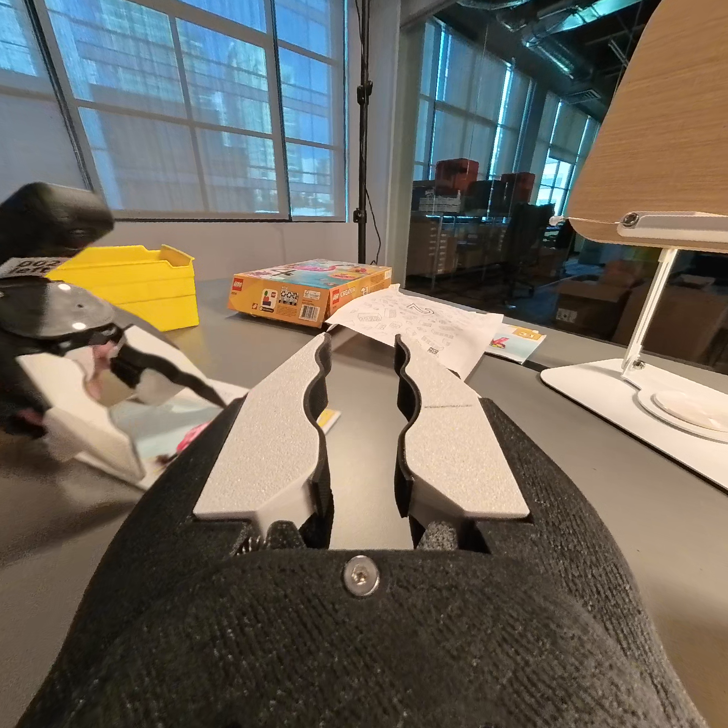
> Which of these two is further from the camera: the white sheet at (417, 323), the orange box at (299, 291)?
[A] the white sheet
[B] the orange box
B
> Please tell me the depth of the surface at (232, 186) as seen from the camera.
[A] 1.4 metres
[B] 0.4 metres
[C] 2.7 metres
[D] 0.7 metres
C
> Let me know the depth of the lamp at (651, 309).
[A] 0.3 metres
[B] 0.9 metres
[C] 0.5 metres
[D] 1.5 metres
A
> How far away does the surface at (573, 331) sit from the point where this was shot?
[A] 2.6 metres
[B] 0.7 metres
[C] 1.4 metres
A
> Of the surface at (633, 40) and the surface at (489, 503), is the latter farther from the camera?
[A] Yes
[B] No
B
